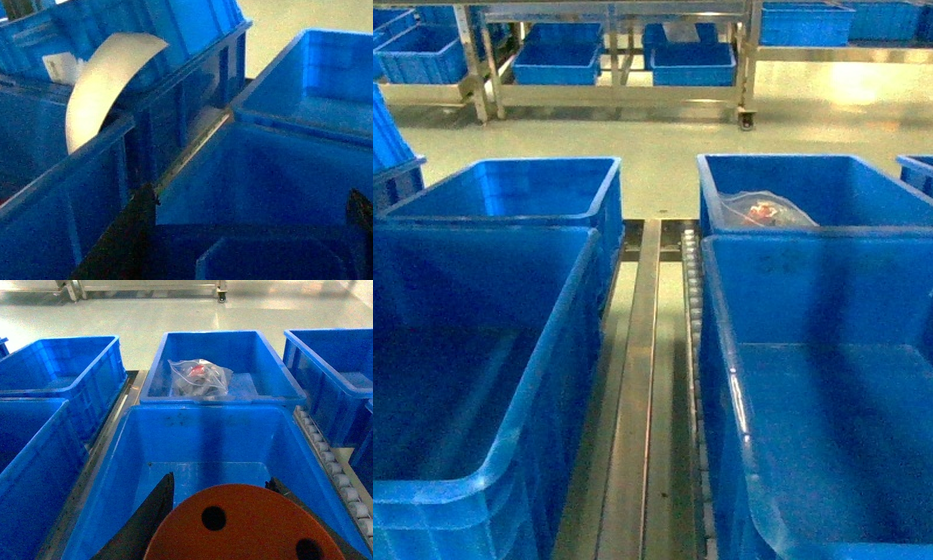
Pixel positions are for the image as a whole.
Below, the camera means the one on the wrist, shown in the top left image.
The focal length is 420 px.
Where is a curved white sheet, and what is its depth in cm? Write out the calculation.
Location: (104, 81)
Edge pixels: (65, 129), (141, 33)
Size in the image = √((141 - 65)² + (129 - 33)²) = 122 px
Real size ≈ 16.8 cm
Distance = focal length × real size / size in the image = 420 × 16.8 / 122 = 57.8 cm
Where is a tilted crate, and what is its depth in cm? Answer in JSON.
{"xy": [157, 13], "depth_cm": 67.4}
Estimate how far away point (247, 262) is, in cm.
7.4
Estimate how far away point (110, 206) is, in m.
0.561
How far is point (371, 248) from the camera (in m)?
0.076
